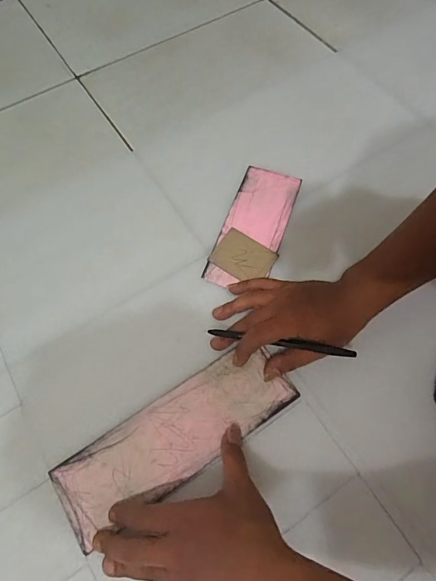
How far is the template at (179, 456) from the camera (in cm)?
39.1
